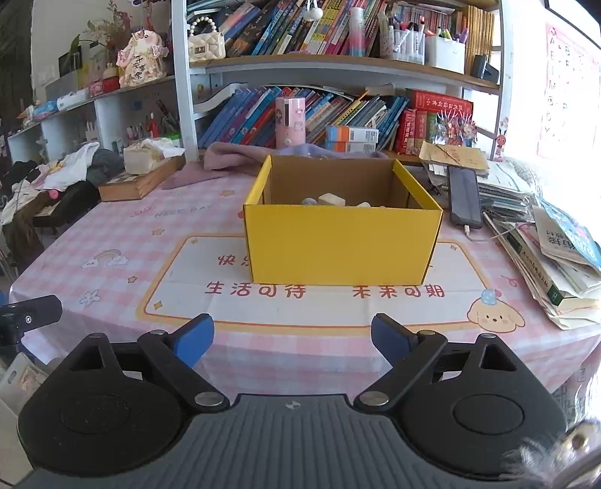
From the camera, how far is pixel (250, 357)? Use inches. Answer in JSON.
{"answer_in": 11.6}
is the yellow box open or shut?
open
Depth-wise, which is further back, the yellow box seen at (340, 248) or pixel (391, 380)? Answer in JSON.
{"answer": "yellow box seen at (340, 248)"}
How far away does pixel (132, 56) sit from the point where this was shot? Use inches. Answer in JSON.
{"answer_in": 23.0}
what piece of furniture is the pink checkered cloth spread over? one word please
table
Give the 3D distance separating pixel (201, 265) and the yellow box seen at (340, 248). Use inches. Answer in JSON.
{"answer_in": 8.4}
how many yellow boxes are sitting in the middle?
just one
